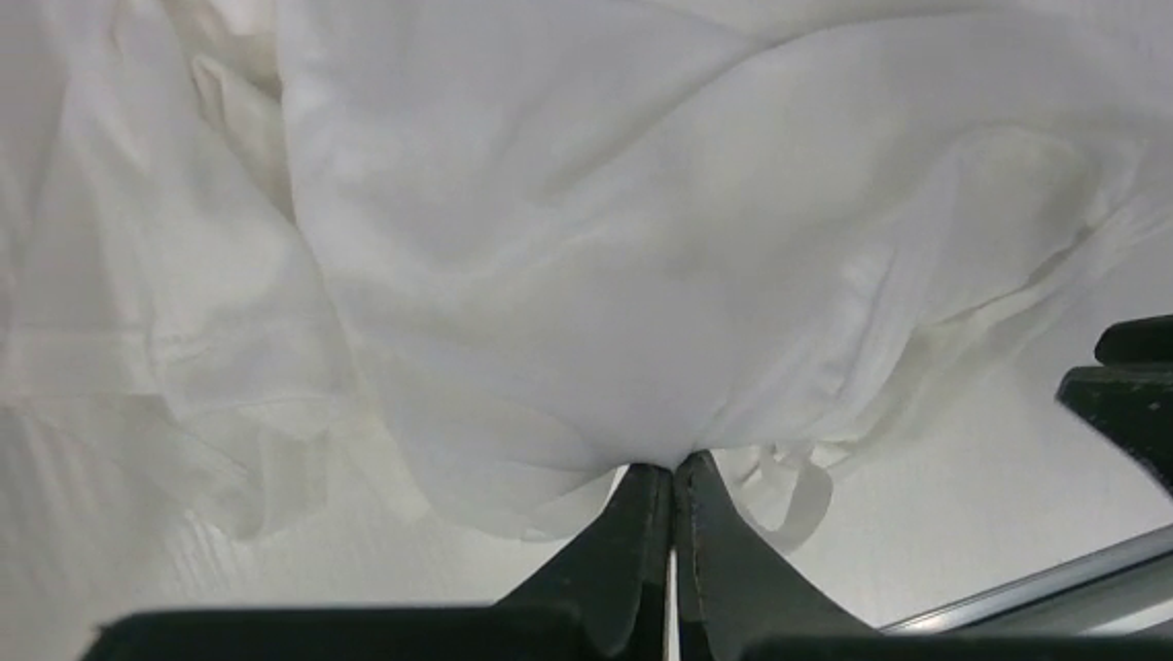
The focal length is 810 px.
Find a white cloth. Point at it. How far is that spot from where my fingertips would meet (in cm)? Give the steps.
Where the fingertips would meet: pixel (674, 471), depth ~ 14.9 cm
White cloth: pixel (490, 233), depth ~ 20.2 cm
Ahead = object depth - fingertip depth = 20.2 - 14.9 = 5.3 cm
Right of the fingertips ~ -4.6 cm
Down from the fingertips ~ -5.3 cm
Straight-line distance = sqrt(ahead**2 + right**2 + down**2) = sqrt(5.3**2 + (-4.6)**2 + (-5.3)**2) = 8.8 cm
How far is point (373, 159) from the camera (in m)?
0.192
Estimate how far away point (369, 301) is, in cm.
19.8
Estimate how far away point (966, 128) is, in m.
0.228
